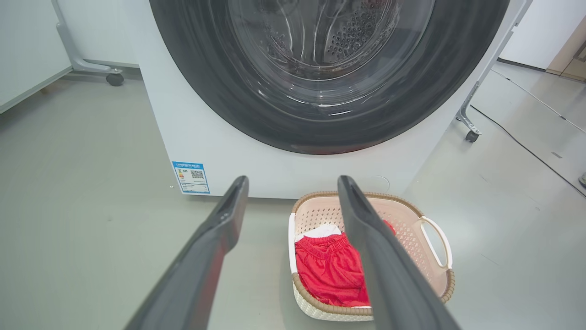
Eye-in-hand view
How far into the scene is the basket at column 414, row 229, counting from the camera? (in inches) About 19.6 inches from the camera.
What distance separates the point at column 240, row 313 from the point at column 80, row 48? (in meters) roughly 1.278 meters
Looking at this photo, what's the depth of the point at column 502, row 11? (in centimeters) Around 29.5 centimeters.
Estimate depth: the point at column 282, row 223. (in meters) The depth is 0.597 meters.
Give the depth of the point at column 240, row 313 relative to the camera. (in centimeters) I'd estimate 44.0 centimeters.
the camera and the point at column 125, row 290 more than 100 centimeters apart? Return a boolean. false
